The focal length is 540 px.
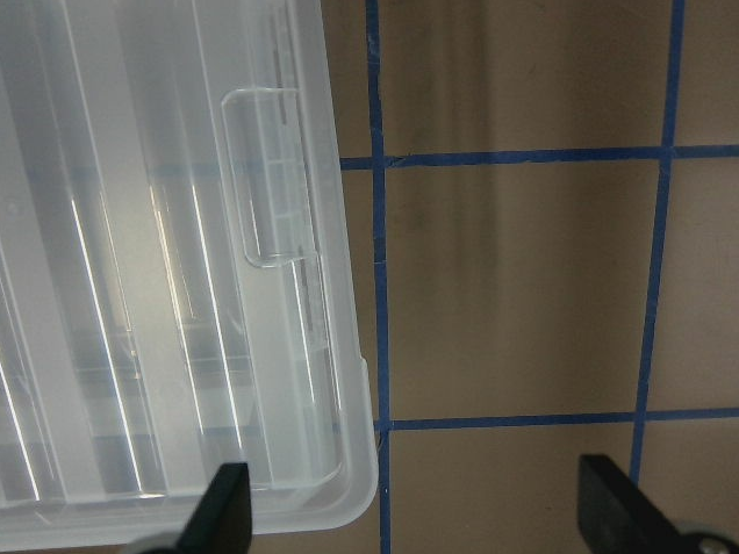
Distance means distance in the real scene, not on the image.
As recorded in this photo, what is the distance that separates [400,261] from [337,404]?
0.179m

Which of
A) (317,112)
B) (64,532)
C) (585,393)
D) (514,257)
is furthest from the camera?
(585,393)

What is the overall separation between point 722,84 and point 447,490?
0.425m

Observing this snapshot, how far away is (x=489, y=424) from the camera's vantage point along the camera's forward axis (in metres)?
0.498

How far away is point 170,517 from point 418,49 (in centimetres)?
37.4

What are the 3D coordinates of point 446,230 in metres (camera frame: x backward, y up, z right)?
(-0.453, 0.039, 0.065)

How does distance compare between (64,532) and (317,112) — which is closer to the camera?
(317,112)

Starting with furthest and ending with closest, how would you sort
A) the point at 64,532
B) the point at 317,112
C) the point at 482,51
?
the point at 482,51, the point at 64,532, the point at 317,112

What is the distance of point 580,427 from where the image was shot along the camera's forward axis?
1.636 ft

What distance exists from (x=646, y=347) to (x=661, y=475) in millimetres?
135

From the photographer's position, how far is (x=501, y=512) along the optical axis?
52.2 cm

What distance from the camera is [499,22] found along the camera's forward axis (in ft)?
1.353

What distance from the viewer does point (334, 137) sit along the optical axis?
274mm

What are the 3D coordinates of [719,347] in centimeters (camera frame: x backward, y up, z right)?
(-47.8, -6.4, 31.5)

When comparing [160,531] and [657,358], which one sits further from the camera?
[657,358]

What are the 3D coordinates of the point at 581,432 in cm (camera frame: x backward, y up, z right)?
(-50.0, -14.5, 19.8)

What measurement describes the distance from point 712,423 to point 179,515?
0.468m

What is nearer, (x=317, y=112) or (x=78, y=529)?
(x=317, y=112)

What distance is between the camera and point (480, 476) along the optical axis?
51.2 cm

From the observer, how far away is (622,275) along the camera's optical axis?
462mm

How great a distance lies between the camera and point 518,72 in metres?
0.421

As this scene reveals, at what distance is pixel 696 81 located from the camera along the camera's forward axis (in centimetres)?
42.2

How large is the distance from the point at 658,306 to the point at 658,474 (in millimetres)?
170
